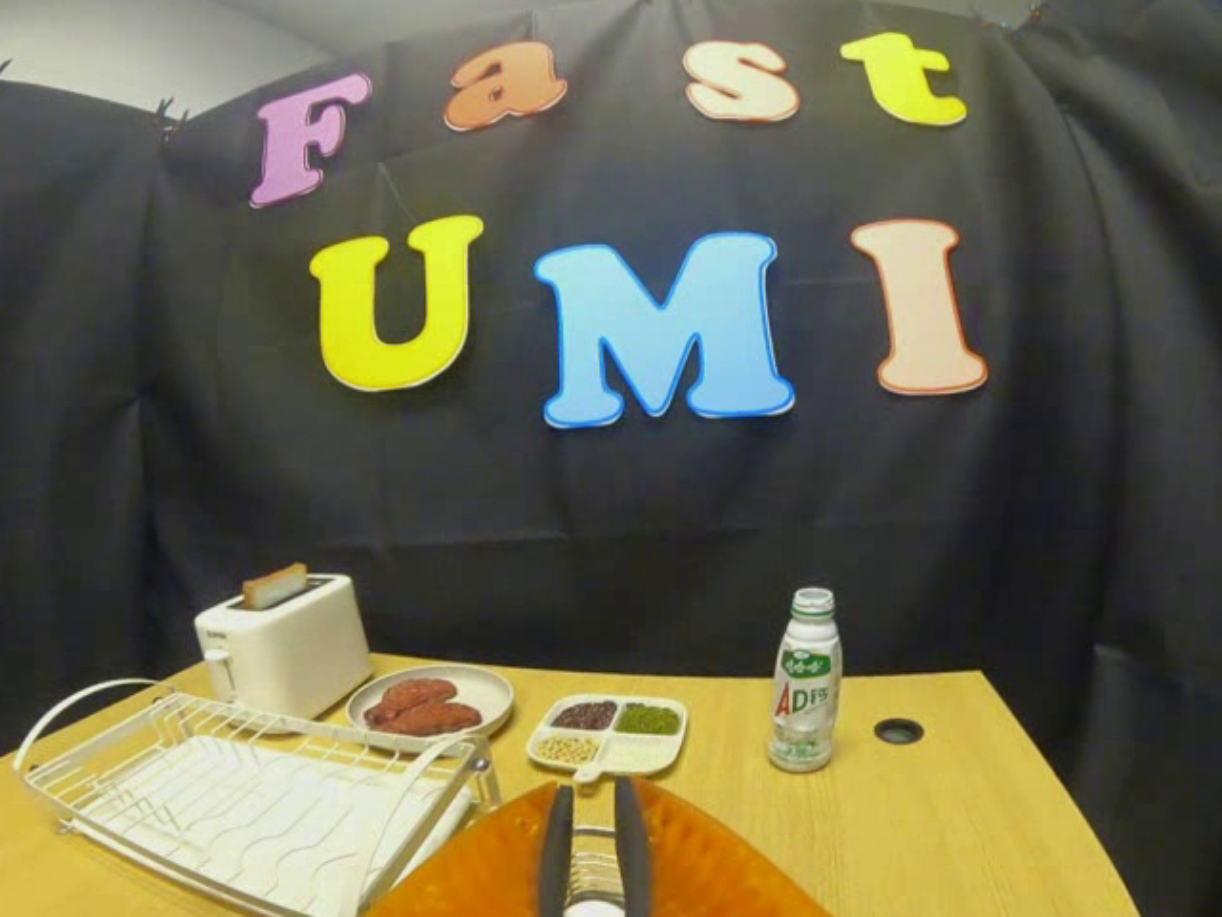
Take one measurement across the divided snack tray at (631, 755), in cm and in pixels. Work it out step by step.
Physical size: about 15.7 cm
Opposite edges: (531, 734), (684, 734)
Apparent size = 684 - 531 = 153 px
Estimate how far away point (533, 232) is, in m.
0.769
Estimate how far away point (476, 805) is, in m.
0.489
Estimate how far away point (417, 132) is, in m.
0.754
